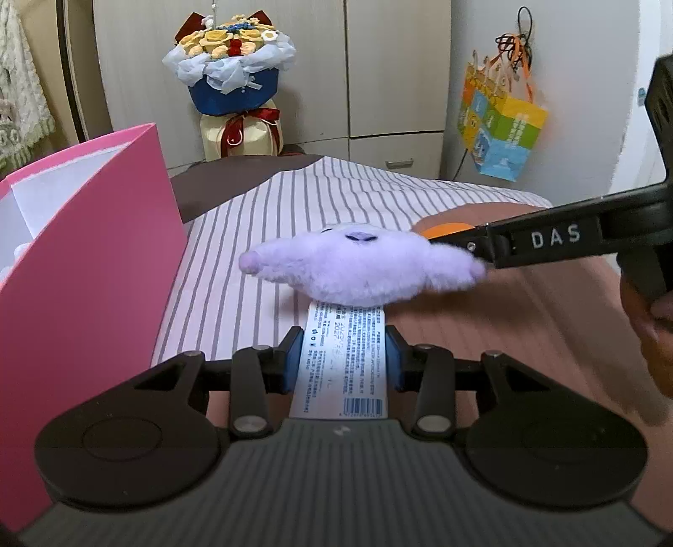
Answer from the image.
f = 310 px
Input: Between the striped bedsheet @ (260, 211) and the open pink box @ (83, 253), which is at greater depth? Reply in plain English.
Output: Of the striped bedsheet @ (260, 211) and the open pink box @ (83, 253), the more distant from the viewpoint is the striped bedsheet.
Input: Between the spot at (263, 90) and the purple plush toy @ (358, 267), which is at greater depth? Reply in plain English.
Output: Of the spot at (263, 90) and the purple plush toy @ (358, 267), the more distant from the viewpoint is the spot at (263, 90).
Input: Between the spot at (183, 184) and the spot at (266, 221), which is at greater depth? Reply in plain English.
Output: Of the spot at (183, 184) and the spot at (266, 221), the more distant from the viewpoint is the spot at (183, 184).
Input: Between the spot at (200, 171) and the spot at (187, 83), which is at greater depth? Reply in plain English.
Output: Of the spot at (200, 171) and the spot at (187, 83), the more distant from the viewpoint is the spot at (187, 83).
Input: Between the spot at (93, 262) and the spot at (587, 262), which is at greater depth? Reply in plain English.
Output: Of the spot at (93, 262) and the spot at (587, 262), the more distant from the viewpoint is the spot at (587, 262).
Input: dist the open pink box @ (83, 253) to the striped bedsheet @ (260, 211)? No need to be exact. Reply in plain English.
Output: A string stretched from the open pink box @ (83, 253) to the striped bedsheet @ (260, 211) would measure 7 inches.
